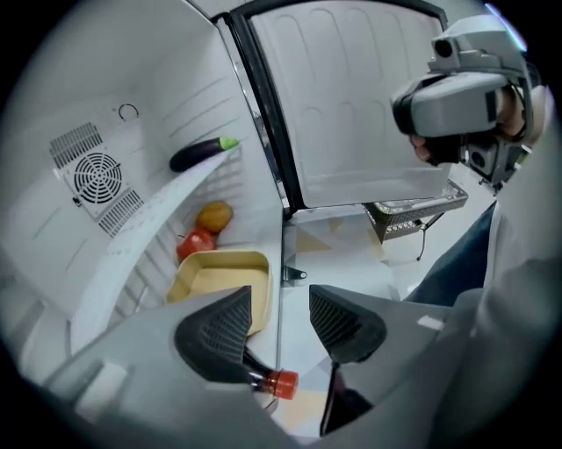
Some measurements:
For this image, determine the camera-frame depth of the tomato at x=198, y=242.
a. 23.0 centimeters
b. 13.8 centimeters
a
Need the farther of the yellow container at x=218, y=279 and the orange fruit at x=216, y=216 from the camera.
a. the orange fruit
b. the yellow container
a
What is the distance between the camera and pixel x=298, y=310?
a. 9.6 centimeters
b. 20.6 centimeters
b
